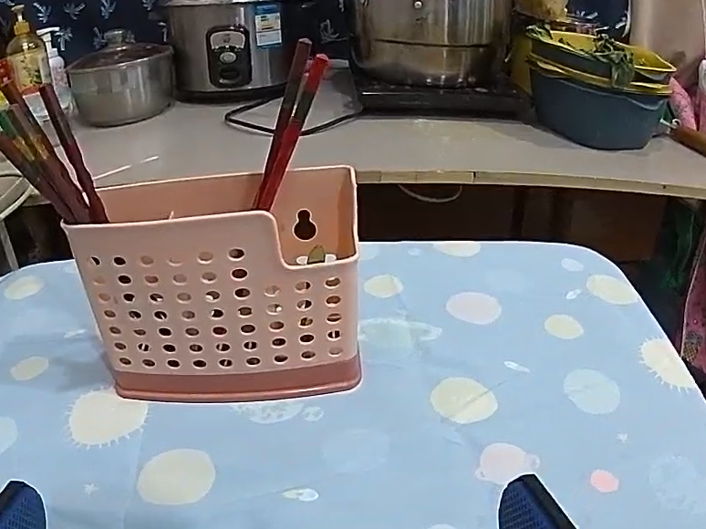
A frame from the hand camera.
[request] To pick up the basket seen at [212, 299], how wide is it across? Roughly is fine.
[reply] The basket seen at [212, 299] is approximately 18 cm in width.
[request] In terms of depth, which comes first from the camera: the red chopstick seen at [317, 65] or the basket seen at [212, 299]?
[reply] Between the red chopstick seen at [317, 65] and the basket seen at [212, 299], the lens is nearest to the red chopstick.
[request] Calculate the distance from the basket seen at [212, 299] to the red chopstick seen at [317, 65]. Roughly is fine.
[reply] The Euclidean distance from the basket seen at [212, 299] to the red chopstick seen at [317, 65] measures 16 cm.
